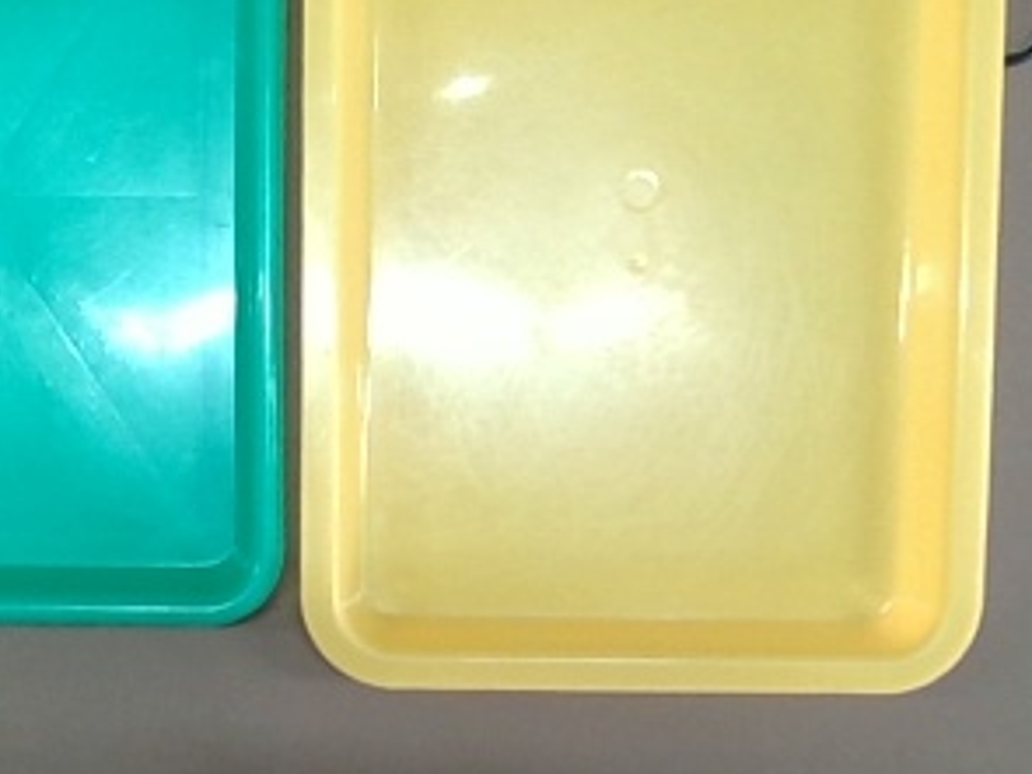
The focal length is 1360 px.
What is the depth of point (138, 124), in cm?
54.1
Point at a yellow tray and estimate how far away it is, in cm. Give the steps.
Position in the image: (655, 75)
Edge pixels: (307, 248), (993, 253)
Size in the image = √((993 − 307)² + (253 − 248)²) = 686 px
True size ≈ 26.3 cm
Distance = focal length × true size / size in the image = 1360 × 26.3 / 686 = 52.1 cm
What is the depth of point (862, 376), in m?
0.544
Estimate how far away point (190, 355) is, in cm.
54.6
